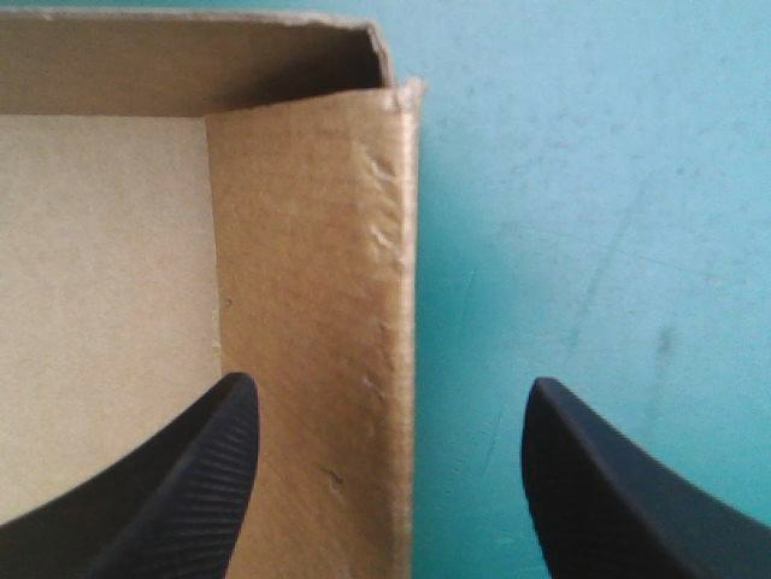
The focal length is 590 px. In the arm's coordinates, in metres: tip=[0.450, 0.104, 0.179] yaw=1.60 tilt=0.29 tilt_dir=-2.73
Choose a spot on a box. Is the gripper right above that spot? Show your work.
Box: at (210, 168)
Spot straight below the gripper: (414, 325)
Offset right in the image: about -0.072 m
Offset up in the image: about 0.054 m
Image right, in the arm's axes = (cos(yaw), sin(yaw)) = (cos(1.60), sin(1.60)) = (-0.029, 1.000)
Image up, in the arm's axes = (-sin(yaw), cos(yaw)) = (-1.000, -0.029)
Move = offset right * image right + offset up * image up = -0.072 * (-0.029, 1.000) + 0.054 * (-1.000, -0.029) = (-0.052, -0.074) m
Goal = tip + move = (0.450, 0.104) + (-0.052, -0.074) = (0.398, 0.030) m
Length of the move = sqrt((-0.052)^2 + (-0.074)^2) = 0.090 m
Lined up (within 0.02 m)? 0.090 >= 0.02, so no
